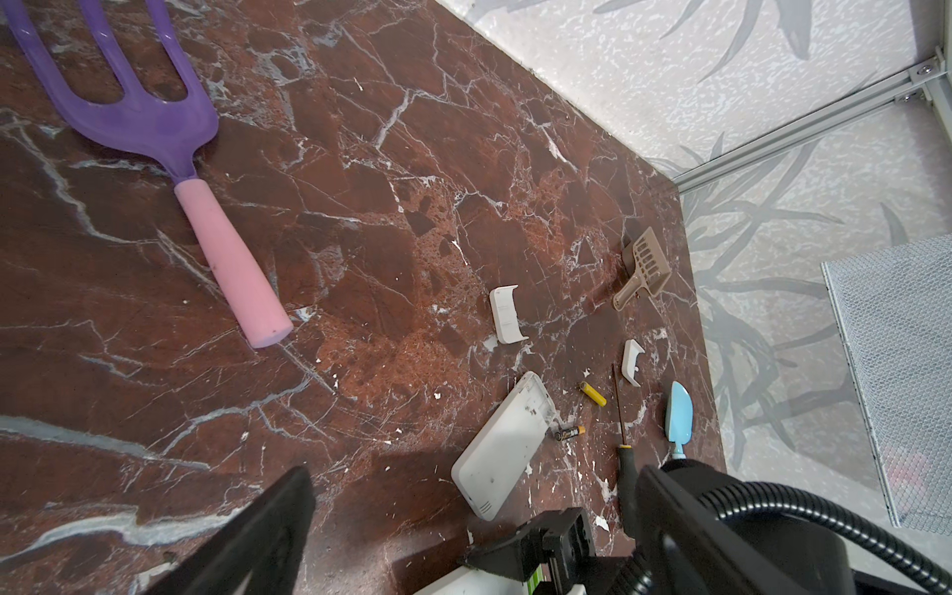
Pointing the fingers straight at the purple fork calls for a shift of 19.3 centimeters to the left and 8.4 centimeters up.
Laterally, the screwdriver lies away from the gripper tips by 19.4 centimeters to the right.
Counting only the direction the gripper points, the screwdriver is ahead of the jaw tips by 22.8 centimeters.
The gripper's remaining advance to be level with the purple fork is 16.0 centimeters.
